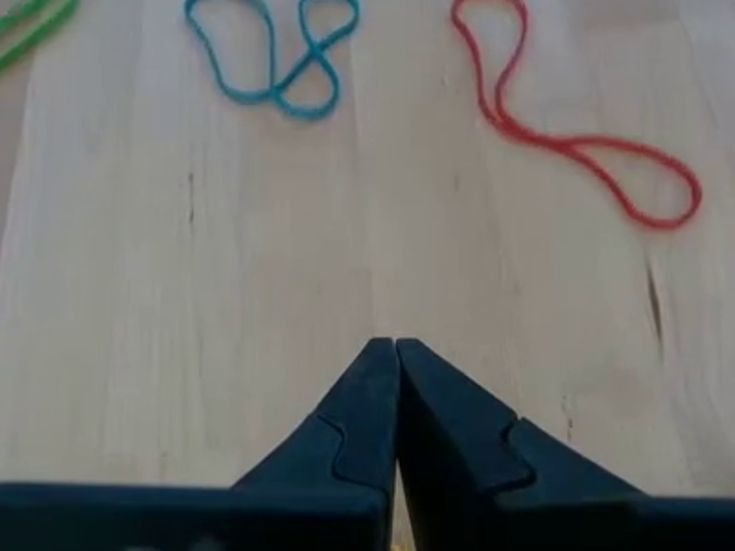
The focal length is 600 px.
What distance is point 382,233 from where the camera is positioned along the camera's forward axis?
0.724 feet

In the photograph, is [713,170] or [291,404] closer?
[291,404]

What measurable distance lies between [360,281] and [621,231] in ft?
0.32

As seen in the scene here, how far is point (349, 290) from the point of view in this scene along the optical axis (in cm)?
21.2

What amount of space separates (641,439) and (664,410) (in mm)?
13

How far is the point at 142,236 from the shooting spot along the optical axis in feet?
0.72

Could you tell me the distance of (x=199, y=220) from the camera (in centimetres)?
22.2

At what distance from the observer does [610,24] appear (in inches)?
10.17

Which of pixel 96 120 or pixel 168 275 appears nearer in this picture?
pixel 168 275

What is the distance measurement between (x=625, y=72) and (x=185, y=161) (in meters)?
0.18

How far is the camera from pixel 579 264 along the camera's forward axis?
8.55 inches

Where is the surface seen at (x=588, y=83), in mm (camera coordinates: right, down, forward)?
(89, -78, 247)

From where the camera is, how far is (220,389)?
7.81 inches

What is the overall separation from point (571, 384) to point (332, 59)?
15.9 cm

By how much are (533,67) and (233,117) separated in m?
0.12

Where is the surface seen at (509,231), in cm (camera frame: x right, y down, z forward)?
(5.1, -1.6, 22.2)

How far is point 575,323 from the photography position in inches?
8.23

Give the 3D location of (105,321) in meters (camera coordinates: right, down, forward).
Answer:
(-0.094, 0.016, 0.207)

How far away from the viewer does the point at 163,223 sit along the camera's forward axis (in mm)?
221

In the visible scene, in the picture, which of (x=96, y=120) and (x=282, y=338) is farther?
(x=96, y=120)

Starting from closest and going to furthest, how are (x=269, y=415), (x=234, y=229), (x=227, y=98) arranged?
(x=269, y=415)
(x=234, y=229)
(x=227, y=98)

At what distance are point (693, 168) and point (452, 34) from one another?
0.11m

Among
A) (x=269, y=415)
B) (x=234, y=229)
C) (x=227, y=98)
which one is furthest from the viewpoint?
(x=227, y=98)
